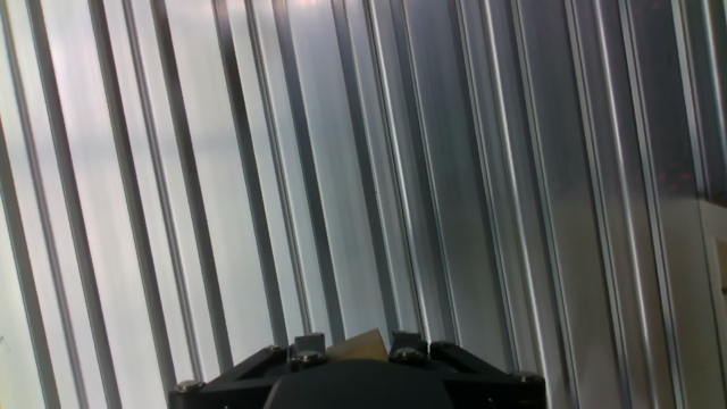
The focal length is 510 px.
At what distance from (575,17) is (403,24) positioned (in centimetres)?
12.2

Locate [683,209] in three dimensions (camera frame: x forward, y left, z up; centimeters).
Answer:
(37.4, -22.9, -0.7)

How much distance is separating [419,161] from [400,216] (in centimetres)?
4.1

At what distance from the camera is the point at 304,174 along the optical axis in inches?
14.03

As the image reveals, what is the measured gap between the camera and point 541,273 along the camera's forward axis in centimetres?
36.9

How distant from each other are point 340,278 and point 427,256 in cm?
6.4

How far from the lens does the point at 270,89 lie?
0.353 metres

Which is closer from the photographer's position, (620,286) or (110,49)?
(110,49)

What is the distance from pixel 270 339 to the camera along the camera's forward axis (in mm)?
357

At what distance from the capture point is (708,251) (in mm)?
376

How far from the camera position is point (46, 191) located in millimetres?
346

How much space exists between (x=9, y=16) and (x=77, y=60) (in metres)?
0.053

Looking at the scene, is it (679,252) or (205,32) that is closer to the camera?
(205,32)

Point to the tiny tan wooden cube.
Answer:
(364, 343)

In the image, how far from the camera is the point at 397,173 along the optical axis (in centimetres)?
36.0

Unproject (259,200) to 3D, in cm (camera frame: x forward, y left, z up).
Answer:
(35.5, 7.4, 0.0)

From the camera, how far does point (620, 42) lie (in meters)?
0.367
